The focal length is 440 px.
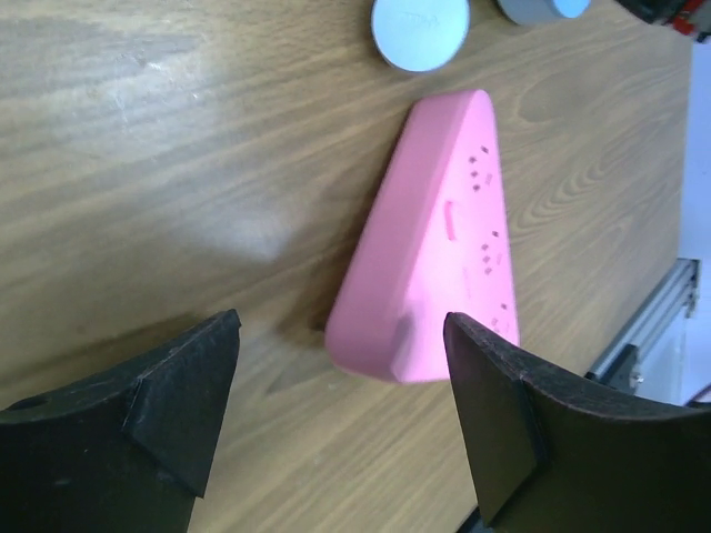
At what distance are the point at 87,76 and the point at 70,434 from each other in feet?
0.34

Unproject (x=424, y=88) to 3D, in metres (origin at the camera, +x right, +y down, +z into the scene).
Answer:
(0.032, -0.090, 0.210)

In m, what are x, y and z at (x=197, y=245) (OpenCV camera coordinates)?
(-0.056, -0.009, 0.149)

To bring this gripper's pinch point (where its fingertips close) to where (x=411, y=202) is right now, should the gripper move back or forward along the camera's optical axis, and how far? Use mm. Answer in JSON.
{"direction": "forward", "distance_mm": 23}

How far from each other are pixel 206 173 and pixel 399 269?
0.248 ft

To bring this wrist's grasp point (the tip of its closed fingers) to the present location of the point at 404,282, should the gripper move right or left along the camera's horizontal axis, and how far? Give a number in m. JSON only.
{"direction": "right", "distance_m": 0.023}

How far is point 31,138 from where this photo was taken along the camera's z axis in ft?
0.38

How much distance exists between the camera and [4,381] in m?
0.12

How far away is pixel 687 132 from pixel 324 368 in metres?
0.56

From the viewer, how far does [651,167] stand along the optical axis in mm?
447

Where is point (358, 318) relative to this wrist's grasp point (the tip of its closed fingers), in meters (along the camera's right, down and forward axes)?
(0.006, 0.000, 0.010)

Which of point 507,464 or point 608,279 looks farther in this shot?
point 608,279

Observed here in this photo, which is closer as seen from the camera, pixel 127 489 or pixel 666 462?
pixel 666 462

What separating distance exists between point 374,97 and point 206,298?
0.11 metres

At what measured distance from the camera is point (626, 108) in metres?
0.38

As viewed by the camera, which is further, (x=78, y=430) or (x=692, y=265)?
(x=692, y=265)

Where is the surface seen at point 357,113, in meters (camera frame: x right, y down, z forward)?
(-0.001, -0.068, 0.185)

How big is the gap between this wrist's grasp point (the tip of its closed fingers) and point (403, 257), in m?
0.03

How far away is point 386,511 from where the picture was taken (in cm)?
24.3

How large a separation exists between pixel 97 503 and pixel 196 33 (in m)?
0.13

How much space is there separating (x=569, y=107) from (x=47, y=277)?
327 mm

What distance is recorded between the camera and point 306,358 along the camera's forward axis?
188mm

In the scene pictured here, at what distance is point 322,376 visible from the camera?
19.6cm

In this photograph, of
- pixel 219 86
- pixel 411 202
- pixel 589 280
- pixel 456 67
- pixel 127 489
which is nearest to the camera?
pixel 127 489

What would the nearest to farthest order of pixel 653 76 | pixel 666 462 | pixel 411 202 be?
pixel 666 462
pixel 411 202
pixel 653 76

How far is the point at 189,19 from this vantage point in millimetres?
136

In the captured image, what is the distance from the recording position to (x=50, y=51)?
115 mm
